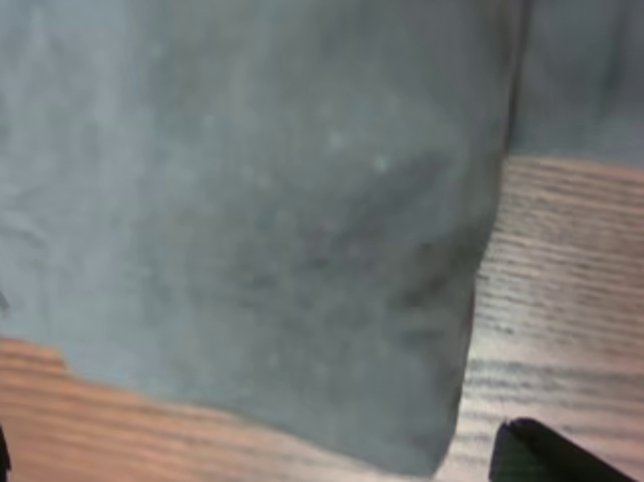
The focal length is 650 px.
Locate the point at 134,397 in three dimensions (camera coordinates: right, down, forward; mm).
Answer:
(-66, 55, 224)

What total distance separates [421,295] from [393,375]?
2.6cm

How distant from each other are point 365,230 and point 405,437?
0.067 meters

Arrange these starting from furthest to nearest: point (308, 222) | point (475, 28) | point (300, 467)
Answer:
1. point (300, 467)
2. point (308, 222)
3. point (475, 28)

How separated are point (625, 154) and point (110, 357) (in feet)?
0.503

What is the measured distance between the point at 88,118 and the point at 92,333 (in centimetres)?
7.1

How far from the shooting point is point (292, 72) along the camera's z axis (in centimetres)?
14.8

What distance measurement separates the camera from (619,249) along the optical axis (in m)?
0.164

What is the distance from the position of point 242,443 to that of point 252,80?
0.128 meters

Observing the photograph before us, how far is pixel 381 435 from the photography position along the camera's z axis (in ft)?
0.629

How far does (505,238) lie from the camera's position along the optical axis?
16.9cm

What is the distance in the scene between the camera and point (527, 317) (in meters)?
0.176

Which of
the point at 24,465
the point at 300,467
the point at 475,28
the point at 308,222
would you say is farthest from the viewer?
the point at 24,465

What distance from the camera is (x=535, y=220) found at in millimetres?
165

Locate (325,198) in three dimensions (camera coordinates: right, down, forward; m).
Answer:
(0.001, -0.011, 0.159)

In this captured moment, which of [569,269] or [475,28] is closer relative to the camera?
[475,28]

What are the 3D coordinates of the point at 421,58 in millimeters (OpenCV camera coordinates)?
(21, -40, 143)

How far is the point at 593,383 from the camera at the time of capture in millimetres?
180

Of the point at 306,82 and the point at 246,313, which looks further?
the point at 246,313

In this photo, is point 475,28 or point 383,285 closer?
point 475,28

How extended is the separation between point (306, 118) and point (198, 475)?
0.145m

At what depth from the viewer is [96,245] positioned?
0.593ft

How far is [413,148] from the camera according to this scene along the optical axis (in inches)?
5.93
